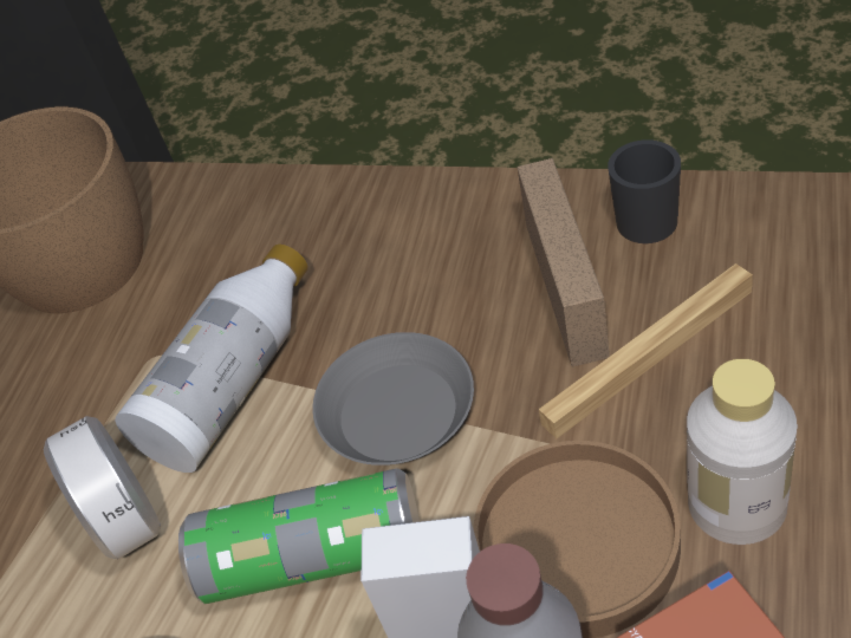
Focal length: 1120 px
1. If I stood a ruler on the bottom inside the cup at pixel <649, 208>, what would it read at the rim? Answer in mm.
53 millimetres
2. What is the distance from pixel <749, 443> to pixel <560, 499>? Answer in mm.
136 millimetres
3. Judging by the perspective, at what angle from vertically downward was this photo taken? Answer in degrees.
42°
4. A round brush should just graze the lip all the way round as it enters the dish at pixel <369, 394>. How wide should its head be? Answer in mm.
101 millimetres
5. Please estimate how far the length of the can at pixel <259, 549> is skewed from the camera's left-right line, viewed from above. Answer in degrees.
8°
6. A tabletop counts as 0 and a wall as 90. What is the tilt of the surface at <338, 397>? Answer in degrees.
53°
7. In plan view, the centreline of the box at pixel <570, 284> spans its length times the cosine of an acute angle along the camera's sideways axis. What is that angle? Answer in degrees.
81°
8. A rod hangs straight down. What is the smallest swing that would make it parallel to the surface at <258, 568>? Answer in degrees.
29°
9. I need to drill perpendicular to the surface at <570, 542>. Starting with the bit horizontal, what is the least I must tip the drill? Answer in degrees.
90°
